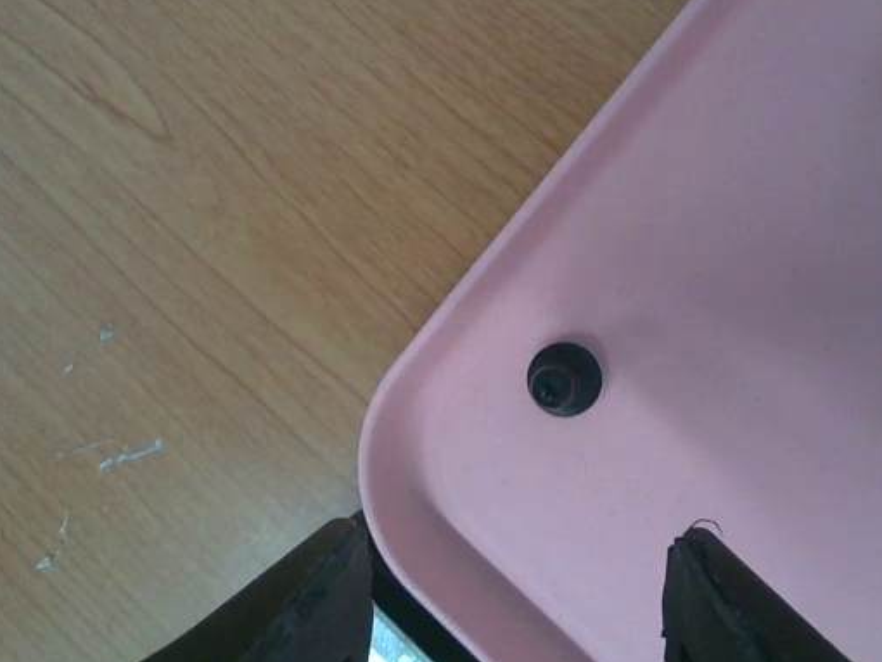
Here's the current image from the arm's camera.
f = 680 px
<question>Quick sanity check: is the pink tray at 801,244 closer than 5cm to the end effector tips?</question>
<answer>no</answer>
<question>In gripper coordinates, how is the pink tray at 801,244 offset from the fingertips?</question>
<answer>right by 5.5cm, up by 2.7cm, forward by 5.8cm</answer>
